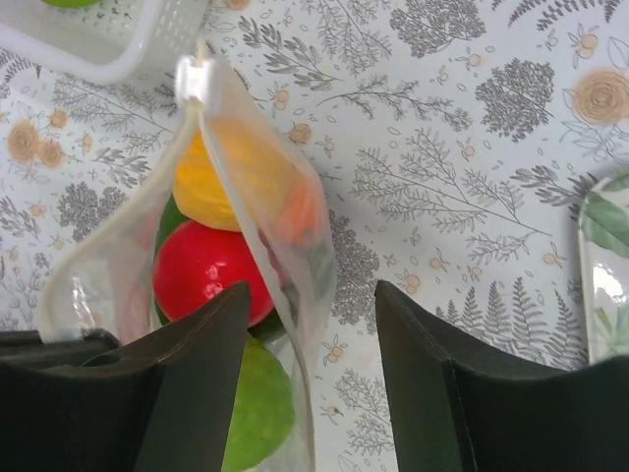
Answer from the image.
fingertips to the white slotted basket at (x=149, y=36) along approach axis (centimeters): 19.5
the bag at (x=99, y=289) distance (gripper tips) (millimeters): 81
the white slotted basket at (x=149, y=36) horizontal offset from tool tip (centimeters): 11.3 to the left
